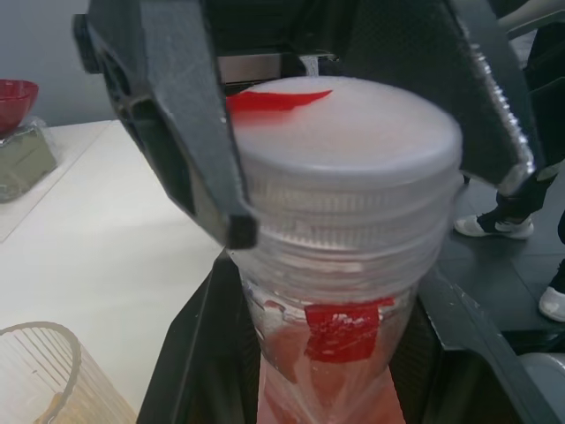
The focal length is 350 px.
- Distance of pixel (297, 385) from the lens?
- 2.5 inches
- How far into the scene is pixel (433, 352), counting from the camera?
- 2.2 inches
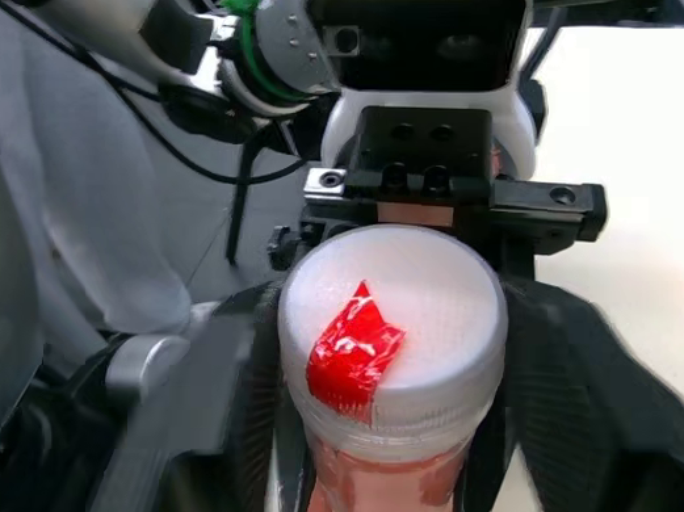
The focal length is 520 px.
- Distance of the cap near (393, 319) from the lens?
- 3.3 inches
- How far into the scene is pixel (180, 76), counting from the camera?
- 12.4 inches
